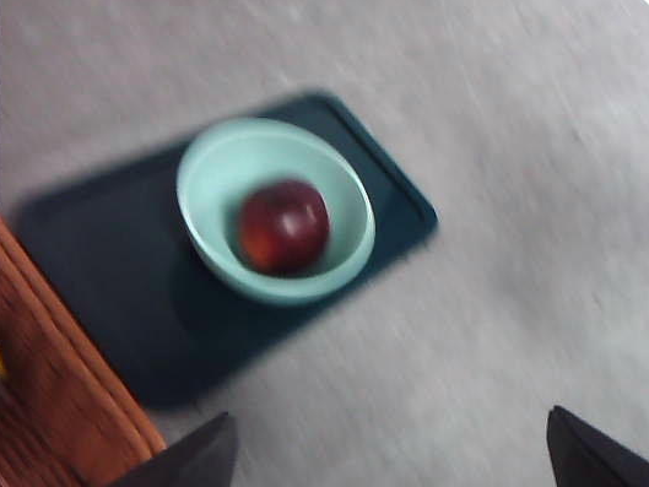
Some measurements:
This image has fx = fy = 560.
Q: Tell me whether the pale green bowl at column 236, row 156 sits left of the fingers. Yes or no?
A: Yes.
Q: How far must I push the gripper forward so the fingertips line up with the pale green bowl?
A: 28.2 centimeters.
